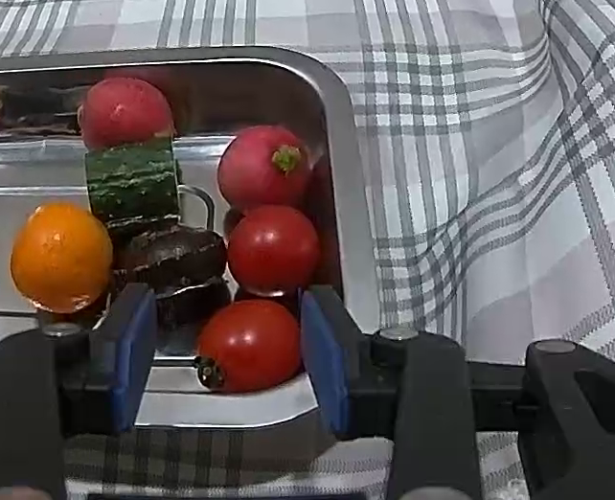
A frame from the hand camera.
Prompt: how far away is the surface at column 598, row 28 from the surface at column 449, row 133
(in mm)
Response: 91 mm

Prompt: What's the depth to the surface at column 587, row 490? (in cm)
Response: 6.2 cm

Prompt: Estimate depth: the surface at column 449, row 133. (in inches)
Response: 12.2 in

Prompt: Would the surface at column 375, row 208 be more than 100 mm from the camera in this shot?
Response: yes

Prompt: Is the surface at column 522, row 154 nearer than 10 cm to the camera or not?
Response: no

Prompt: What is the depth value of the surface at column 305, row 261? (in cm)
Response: 25.5 cm

